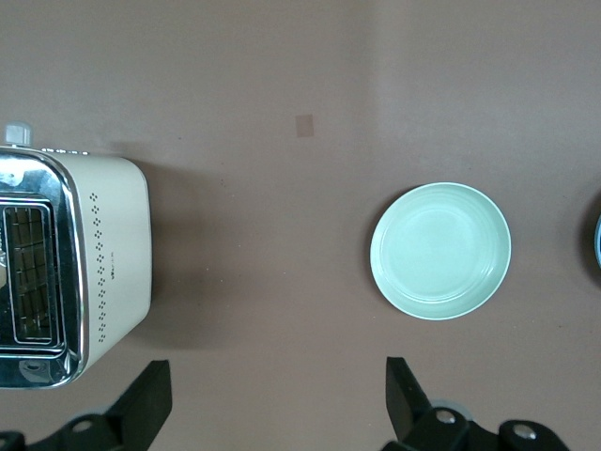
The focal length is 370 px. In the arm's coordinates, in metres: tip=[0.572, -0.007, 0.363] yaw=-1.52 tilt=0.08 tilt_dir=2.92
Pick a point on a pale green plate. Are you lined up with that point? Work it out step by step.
Pale green plate: at (440, 250)
Where the gripper would land: (302, 229)
Error right in the image ≈ 0.201 m
Error up in the image ≈ -0.033 m
Image right, in the arm's axes = (cos(yaw), sin(yaw)) = (cos(-1.52), sin(-1.52)) = (0.051, -0.999)
Image up, in the arm's axes = (-sin(yaw), cos(yaw)) = (0.999, 0.051)
Move = error right * image right + error up * image up = 0.201 * (0.051, -0.999) + (-0.033) * (0.999, 0.051) = (-0.023, -0.202) m
Goal = tip + move = (0.572, -0.007) + (-0.023, -0.202) = (0.549, -0.209) m
Length of the move = sqrt((-0.023)^2 + (-0.202)^2) = 0.203 m
Lined up (within 0.02 m)? 0.203 >= 0.02, so no
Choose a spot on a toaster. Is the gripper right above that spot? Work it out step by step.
Toaster: at (108, 255)
Where the gripper would land: (302, 229)
Error right in the image ≈ -0.213 m
Error up in the image ≈ -0.003 m
Image right, in the arm's axes = (cos(yaw), sin(yaw)) = (cos(-1.52), sin(-1.52)) = (0.051, -0.999)
Image up, in the arm's axes = (-sin(yaw), cos(yaw)) = (0.999, 0.051)
Move = error right * image right + error up * image up = -0.213 * (0.051, -0.999) + (-0.003) * (0.999, 0.051) = (-0.014, 0.213) m
Goal = tip + move = (0.572, -0.007) + (-0.014, 0.213) = (0.558, 0.206) m
Length of the move = sqrt((-0.014)^2 + 0.213^2) = 0.213 m
Lined up (within 0.02 m)? 0.213 >= 0.02, so no
